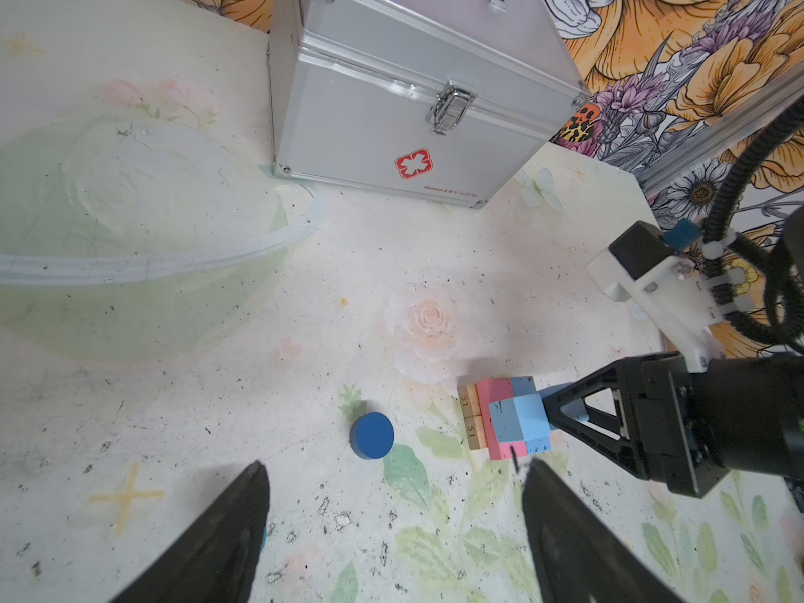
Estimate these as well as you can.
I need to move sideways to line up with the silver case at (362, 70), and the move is 0.02 meters to the left.
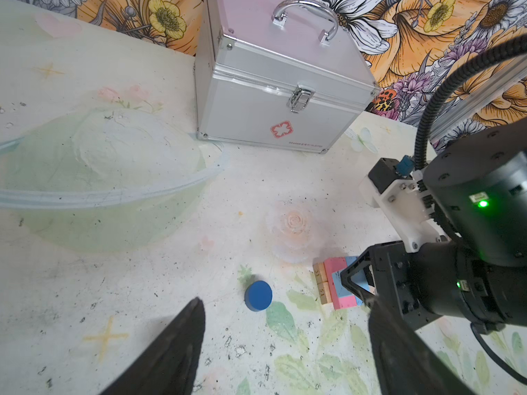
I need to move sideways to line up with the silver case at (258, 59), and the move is 0.03 meters to the left.
